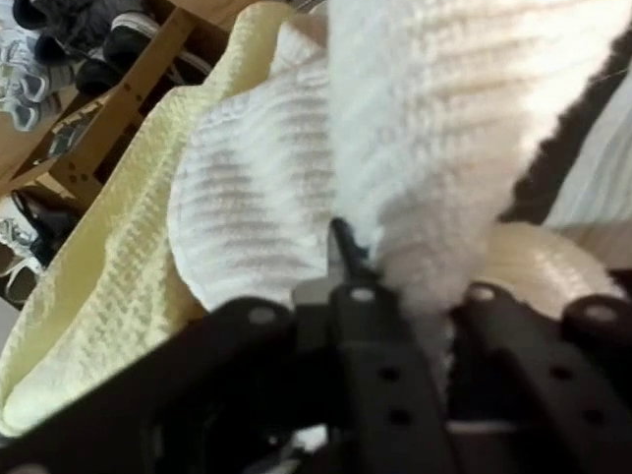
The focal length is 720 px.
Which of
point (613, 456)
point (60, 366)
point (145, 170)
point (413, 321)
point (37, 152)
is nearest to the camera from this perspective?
point (613, 456)

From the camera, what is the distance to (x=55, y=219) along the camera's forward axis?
106.4 cm

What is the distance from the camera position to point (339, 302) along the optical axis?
128 mm

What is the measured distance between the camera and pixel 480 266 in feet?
0.476

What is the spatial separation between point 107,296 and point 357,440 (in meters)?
0.366

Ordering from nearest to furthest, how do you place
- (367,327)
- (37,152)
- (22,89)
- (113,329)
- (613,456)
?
(613,456) < (367,327) < (113,329) < (37,152) < (22,89)

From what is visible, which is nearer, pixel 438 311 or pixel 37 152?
pixel 438 311

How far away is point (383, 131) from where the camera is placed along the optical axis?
140mm

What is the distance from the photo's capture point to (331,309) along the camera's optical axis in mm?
127

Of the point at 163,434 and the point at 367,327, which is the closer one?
the point at 163,434

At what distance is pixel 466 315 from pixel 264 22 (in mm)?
420

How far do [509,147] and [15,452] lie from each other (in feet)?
0.328

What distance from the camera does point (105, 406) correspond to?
0.098m

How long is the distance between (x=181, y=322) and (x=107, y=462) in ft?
0.926

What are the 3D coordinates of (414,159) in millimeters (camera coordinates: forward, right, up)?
(138, 18, 15)

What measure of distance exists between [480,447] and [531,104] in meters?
0.070

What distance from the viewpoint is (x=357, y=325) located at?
12.1 cm

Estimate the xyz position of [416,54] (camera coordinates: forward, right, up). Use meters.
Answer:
(0.135, 0.018, 0.034)

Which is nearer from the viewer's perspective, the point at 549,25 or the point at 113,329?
the point at 549,25

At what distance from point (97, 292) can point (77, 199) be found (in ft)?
2.211

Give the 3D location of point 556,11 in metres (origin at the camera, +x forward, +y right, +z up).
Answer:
(0.135, 0.044, 0.042)

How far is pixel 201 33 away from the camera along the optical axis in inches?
52.87

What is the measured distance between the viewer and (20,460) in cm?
8.7
